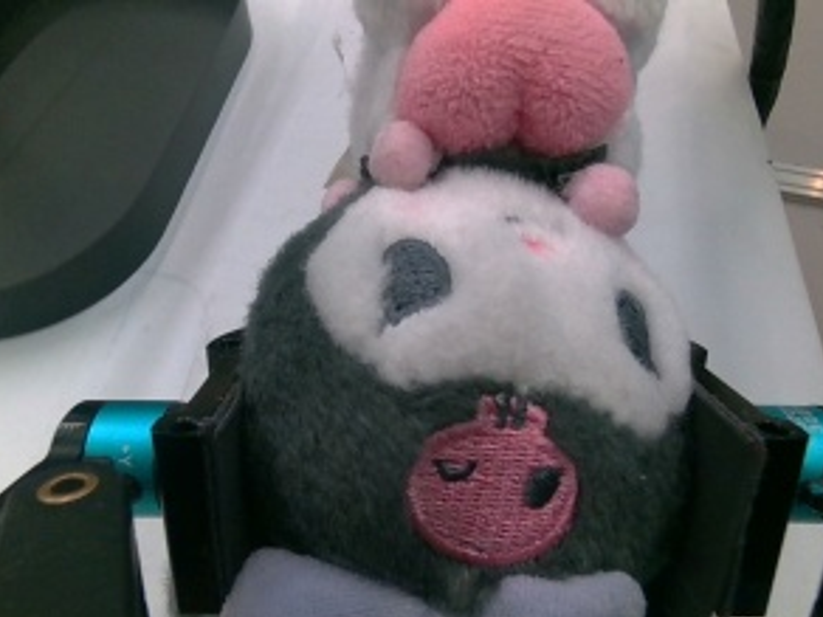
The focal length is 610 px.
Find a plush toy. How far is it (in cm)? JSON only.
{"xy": [466, 373], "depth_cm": 5.7}
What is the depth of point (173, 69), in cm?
35.7
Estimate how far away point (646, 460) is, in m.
0.063
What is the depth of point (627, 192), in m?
0.069
